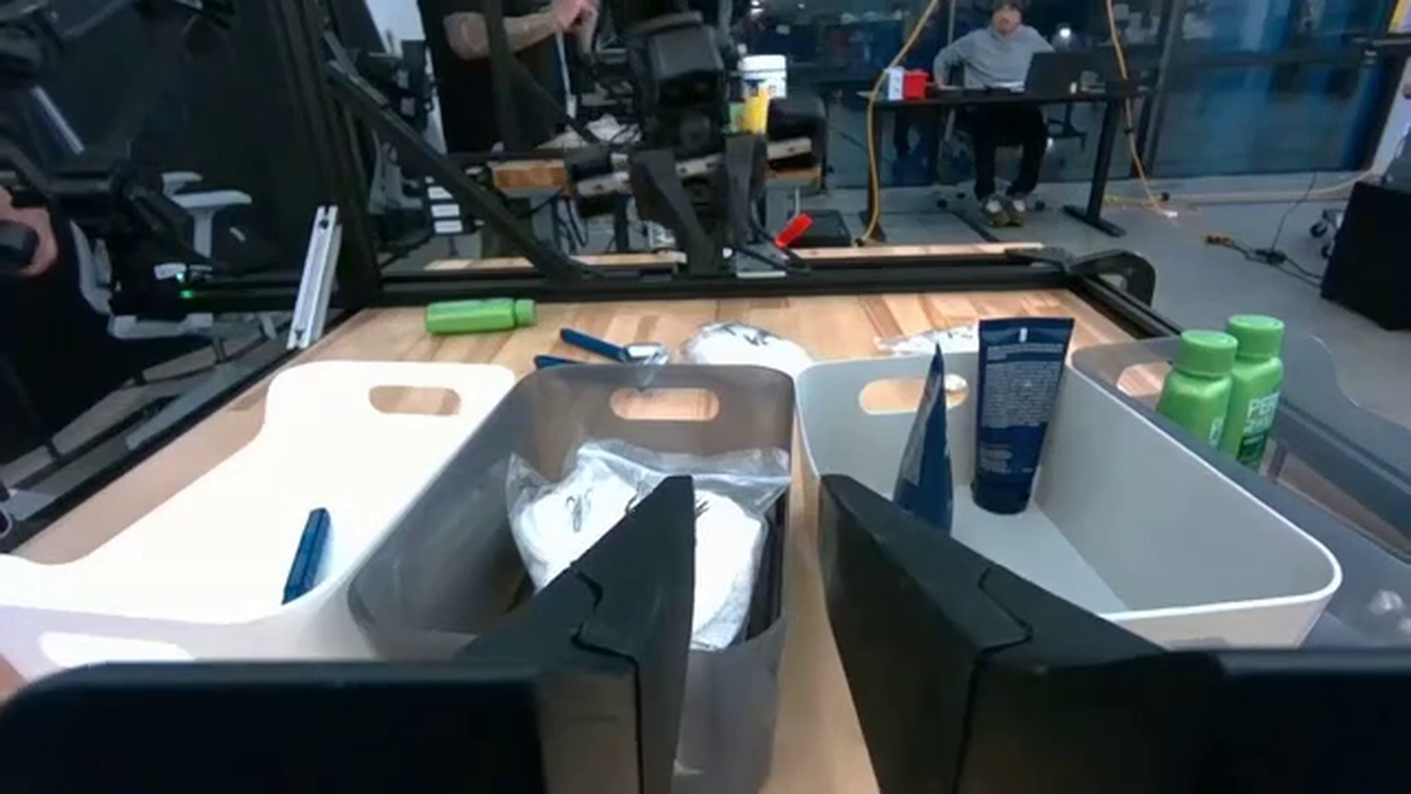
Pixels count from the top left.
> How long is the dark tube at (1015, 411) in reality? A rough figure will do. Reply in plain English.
Physically, the dark tube at (1015, 411) is about 4 inches in length.
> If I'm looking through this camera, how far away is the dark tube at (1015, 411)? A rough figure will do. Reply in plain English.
The dark tube at (1015, 411) is at a depth of 14 inches.
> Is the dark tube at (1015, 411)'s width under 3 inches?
yes
